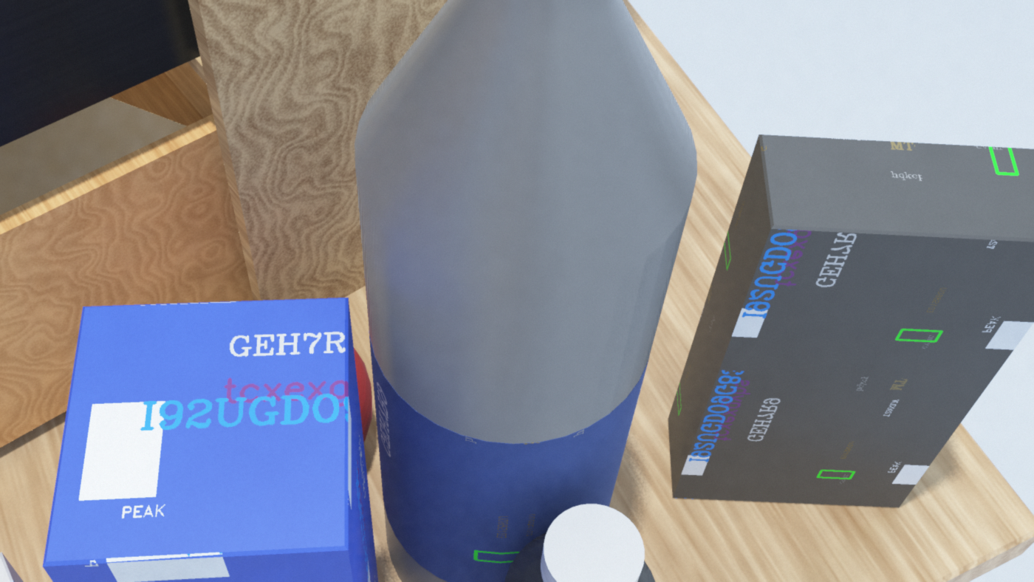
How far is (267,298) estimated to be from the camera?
1.705 feet

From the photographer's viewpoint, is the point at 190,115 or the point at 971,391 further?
the point at 190,115

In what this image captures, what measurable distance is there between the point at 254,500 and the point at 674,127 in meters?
0.135

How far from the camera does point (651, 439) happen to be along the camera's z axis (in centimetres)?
52.4

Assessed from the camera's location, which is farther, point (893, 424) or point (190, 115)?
point (190, 115)

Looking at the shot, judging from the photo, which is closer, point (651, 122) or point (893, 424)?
point (651, 122)

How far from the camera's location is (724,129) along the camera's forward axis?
63.5 cm

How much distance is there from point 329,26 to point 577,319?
185mm

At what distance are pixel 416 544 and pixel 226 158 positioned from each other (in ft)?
0.523

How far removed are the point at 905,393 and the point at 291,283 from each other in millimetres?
259

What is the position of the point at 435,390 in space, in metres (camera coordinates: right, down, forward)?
(-0.023, 0.028, 0.332)

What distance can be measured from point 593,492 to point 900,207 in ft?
0.439

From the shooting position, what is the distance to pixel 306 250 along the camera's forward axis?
1.685 ft

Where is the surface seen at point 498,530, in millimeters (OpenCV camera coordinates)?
(-6, 79, 394)

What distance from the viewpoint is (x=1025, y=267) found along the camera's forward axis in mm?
371

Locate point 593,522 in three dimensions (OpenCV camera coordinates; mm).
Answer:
(23, 70, 360)

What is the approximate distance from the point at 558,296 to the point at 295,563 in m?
0.088

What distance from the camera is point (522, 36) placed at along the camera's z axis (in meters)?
0.255

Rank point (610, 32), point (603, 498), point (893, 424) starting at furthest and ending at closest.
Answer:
point (893, 424), point (603, 498), point (610, 32)

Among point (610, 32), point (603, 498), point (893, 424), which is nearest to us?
point (610, 32)

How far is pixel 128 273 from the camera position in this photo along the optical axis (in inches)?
18.62

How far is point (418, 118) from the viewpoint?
0.909 ft

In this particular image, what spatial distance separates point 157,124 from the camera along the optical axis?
0.569m
